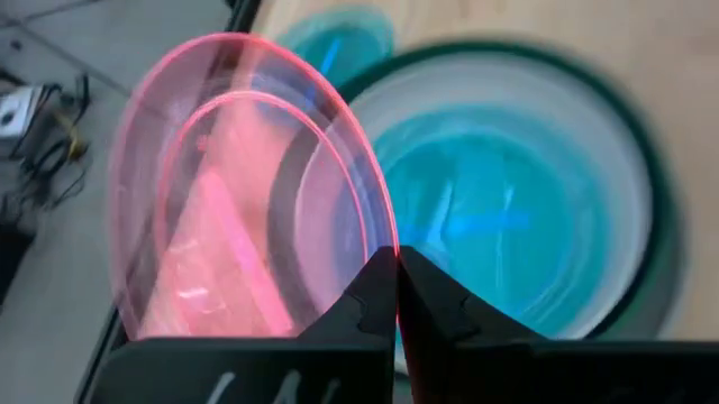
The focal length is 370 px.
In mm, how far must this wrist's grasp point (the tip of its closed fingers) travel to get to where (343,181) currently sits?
39

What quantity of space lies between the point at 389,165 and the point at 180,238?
0.140 metres

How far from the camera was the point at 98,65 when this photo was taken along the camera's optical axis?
2534mm

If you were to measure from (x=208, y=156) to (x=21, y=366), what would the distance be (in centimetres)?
214.7

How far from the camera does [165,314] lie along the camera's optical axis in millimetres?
160

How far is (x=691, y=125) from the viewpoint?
235 mm

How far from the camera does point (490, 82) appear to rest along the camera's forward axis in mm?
236

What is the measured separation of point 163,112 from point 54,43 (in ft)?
12.730

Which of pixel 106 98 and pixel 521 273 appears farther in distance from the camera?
pixel 106 98

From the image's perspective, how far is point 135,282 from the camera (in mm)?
165

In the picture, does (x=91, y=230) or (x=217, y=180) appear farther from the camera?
(x=91, y=230)

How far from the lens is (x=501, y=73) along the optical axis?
23.4cm

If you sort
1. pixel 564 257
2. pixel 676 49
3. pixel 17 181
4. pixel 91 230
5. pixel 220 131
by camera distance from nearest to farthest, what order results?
pixel 220 131
pixel 564 257
pixel 676 49
pixel 91 230
pixel 17 181

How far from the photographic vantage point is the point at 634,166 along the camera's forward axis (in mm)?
186

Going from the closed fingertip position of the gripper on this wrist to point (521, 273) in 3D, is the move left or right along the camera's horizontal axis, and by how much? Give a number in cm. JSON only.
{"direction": "right", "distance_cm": 8.0}

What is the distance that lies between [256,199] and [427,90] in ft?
0.510

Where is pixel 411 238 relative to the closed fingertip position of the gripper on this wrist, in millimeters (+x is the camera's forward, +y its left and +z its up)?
(127, -22, -2)

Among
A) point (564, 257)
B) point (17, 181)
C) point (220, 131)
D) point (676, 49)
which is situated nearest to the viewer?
point (220, 131)

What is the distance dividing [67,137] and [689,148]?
2860mm

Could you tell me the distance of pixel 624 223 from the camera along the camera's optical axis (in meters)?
0.182

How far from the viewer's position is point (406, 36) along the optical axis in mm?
358

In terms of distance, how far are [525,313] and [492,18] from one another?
0.883 feet

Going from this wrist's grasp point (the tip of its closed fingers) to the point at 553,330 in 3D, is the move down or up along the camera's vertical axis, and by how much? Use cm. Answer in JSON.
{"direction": "down", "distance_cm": 4.3}

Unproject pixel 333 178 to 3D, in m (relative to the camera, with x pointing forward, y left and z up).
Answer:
(0.132, 0.011, 0.010)

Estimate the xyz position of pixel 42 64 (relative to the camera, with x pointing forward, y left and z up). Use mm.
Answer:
(2828, 2515, 1108)

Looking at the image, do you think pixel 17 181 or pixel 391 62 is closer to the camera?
pixel 391 62

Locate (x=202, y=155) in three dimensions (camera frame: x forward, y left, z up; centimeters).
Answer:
(15.3, 6.8, 2.1)
